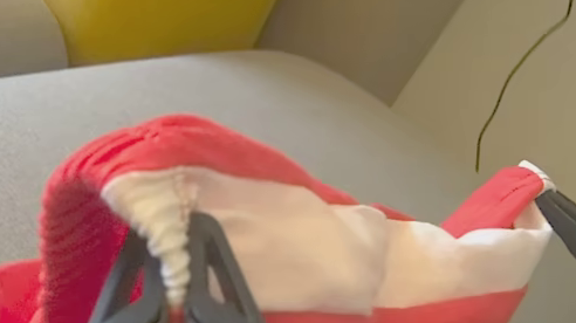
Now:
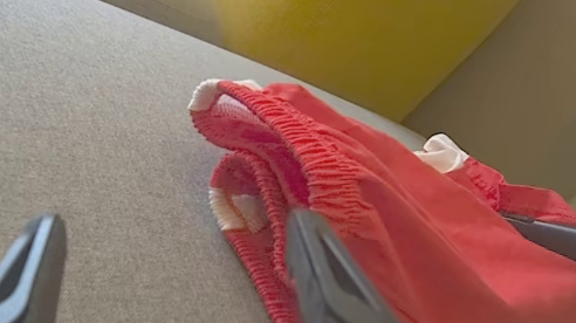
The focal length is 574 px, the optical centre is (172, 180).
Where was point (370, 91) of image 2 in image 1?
[218, 23]
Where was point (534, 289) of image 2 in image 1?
hidden
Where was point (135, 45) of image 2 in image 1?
out of view
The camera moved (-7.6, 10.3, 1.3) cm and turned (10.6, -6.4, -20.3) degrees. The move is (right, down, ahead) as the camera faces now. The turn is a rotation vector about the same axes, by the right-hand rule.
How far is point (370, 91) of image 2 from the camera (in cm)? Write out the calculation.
Match in image 1: (218, 23)
Lens distortion: small
Corrected for the turn = (218, 23) rotated by (-10.6, 6.4, 20.3) degrees = (313, 165)
Parallax in y = 165 - 91 = 74 px
Pixels from centre = 165 - 180 = -15 px
Depth = (focal length * move down - pixels from centre * move ahead) / parallax = (574 * 10.3 - (-15) * 1.3) / 74 = (5912.2 - (-19.5)) / 74 = 5931.7 / 74 = 80.2 cm
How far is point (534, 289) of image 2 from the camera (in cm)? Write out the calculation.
Match in image 1: hidden, so can't triangulate
Depth ≈ 28.1 cm
